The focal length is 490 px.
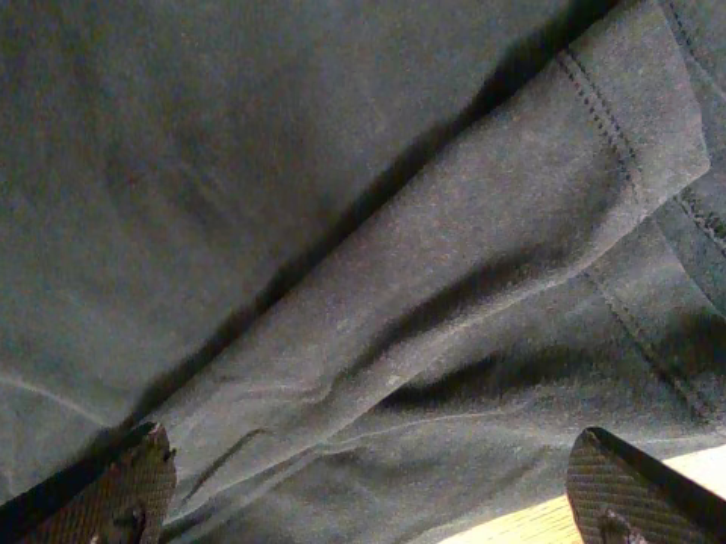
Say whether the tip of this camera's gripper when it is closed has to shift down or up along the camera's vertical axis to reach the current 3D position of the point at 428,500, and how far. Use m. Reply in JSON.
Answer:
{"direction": "down", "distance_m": 0.058}

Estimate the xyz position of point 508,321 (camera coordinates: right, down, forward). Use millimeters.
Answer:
(50, 17, 167)

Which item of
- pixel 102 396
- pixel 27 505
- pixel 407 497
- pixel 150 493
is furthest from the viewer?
pixel 102 396

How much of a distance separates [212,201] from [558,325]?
0.128 meters

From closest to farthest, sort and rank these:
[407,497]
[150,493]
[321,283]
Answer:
[150,493] < [321,283] < [407,497]

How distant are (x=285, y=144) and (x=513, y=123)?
0.243ft

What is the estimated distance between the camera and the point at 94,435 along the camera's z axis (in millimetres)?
229

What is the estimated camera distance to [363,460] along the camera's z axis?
19.7 centimetres

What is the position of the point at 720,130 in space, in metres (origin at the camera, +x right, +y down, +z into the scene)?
(0.102, -0.040, 0.137)

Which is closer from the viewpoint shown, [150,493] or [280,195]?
[150,493]

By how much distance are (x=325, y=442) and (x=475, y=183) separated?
0.386 ft

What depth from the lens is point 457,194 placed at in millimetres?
150

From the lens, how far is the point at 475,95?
0.486 feet

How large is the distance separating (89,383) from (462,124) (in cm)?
19.1

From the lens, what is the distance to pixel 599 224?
0.144 m

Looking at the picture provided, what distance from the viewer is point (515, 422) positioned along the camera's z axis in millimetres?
172

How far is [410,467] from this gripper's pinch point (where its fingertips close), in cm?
10.9

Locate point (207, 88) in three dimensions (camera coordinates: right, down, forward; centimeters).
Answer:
(-5.2, -6.2, 16.5)

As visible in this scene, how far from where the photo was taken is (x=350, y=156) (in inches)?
6.38

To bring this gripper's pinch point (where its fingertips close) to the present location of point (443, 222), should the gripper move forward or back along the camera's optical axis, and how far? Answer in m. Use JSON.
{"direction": "forward", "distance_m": 0.058}

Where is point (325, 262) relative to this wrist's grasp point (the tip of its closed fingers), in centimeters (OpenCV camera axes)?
(-1.4, -3.8, 7.2)

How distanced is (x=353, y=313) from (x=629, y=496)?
11.0cm

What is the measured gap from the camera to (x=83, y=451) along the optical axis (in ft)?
0.765

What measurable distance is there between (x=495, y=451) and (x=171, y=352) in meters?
0.134

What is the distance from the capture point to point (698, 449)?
159 millimetres

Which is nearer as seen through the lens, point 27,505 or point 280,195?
point 27,505

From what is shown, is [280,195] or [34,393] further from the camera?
[34,393]
